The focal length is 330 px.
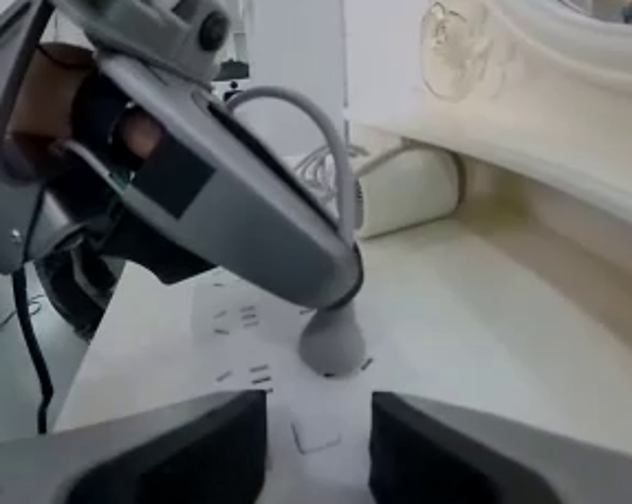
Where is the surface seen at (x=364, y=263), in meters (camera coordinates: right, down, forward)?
(0.039, 0.009, 0.265)

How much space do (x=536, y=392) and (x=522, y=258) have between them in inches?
5.38

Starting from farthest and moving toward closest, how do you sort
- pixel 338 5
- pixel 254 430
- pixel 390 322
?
pixel 338 5 > pixel 390 322 > pixel 254 430

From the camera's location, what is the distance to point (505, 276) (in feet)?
0.76

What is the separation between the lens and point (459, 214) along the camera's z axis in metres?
0.33

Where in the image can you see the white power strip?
(230, 322)

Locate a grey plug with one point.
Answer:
(333,337)

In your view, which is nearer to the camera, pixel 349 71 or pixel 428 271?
pixel 428 271

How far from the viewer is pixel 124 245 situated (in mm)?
142

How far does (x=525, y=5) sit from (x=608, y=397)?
1.091 ft

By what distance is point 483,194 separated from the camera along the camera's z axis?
14.29 inches

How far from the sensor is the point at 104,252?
0.469 feet

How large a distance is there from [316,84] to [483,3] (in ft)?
2.24

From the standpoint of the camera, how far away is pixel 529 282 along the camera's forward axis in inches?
8.65

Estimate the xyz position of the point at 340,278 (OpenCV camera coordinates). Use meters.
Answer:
(0.009, 0.010, 0.119)

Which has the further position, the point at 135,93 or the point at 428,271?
the point at 428,271

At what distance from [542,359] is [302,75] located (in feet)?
3.10

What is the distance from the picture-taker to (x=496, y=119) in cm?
33.9

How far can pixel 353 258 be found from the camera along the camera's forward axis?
12.2cm
